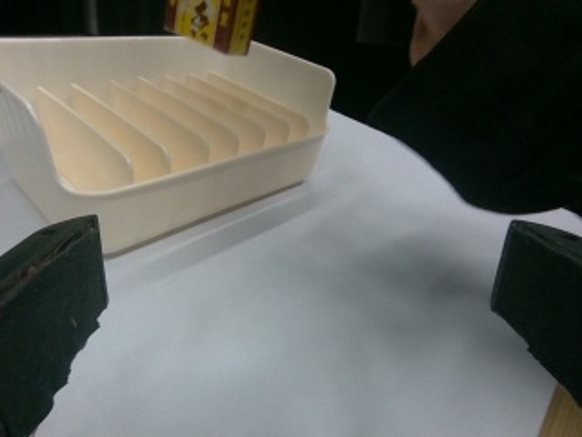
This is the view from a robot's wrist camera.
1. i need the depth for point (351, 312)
I'd say 235 mm.
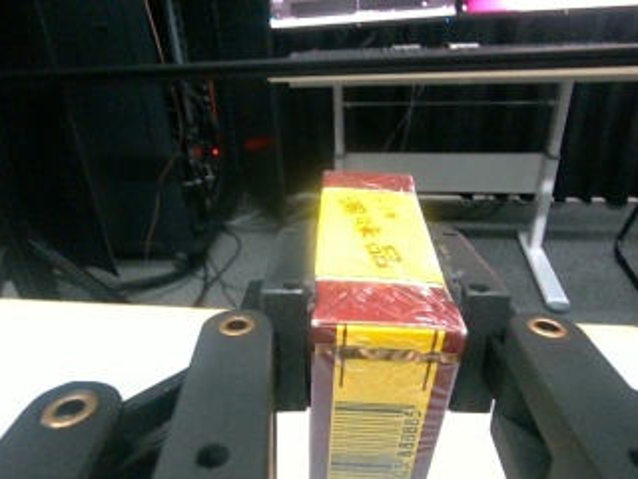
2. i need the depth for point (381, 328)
I'd say 66 mm.
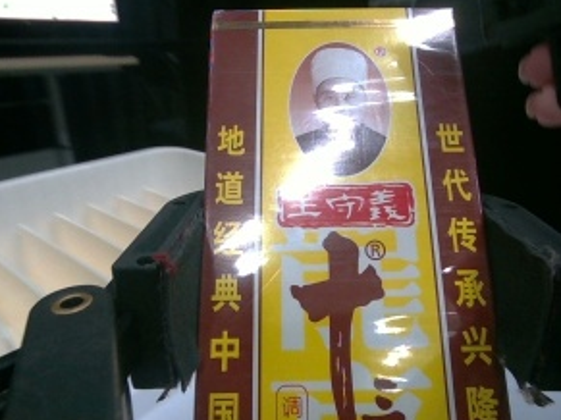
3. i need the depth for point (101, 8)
I'd say 1612 mm.
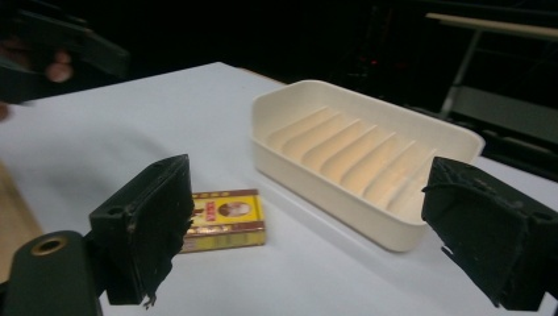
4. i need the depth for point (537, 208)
I'd say 62 mm.
